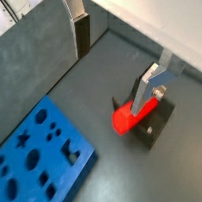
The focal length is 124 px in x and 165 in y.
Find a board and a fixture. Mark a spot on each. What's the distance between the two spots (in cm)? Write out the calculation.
Board: pixel (44, 154), depth ~ 32.3 cm
Fixture: pixel (155, 124), depth ~ 33.4 cm
Difference across the image ~ 30.1 cm
Depth difference = 33.4 - 32.3 = 1.1 cm
Distance = sqrt(difference across the image**2 + depth difference**2) = sqrt(30.1**2 + 1.1**2) = 30.1 cm
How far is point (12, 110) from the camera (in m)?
0.44
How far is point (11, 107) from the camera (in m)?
0.43
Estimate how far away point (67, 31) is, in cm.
49.1
